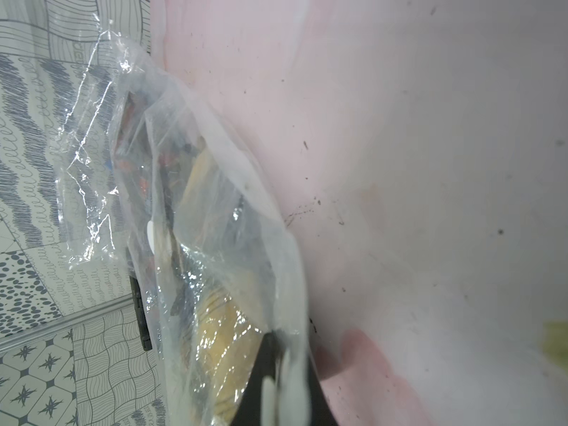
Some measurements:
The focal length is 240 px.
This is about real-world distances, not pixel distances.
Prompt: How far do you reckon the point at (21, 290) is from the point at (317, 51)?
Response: 90.8 centimetres.

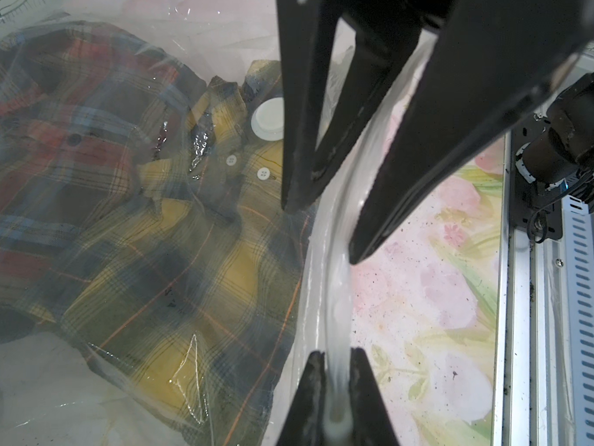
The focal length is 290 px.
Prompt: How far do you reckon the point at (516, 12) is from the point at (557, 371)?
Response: 42.0 centimetres.

